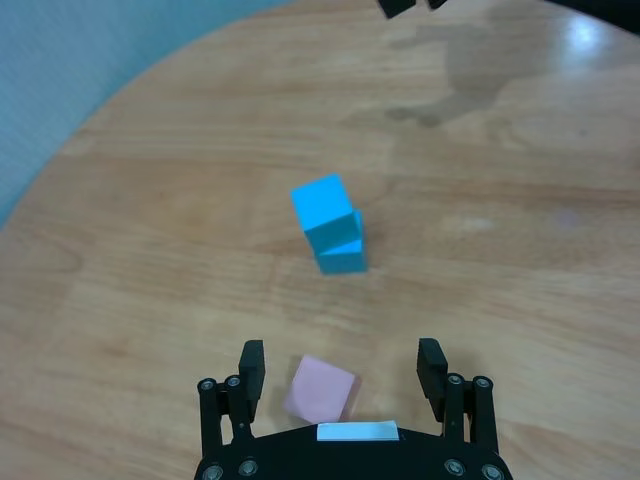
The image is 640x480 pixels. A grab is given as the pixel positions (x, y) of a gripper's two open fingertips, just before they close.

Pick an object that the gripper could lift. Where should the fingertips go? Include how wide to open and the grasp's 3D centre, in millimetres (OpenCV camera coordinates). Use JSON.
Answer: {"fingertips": [[293, 246], [372, 218]], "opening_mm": 53, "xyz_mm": [11, -7, 246]}

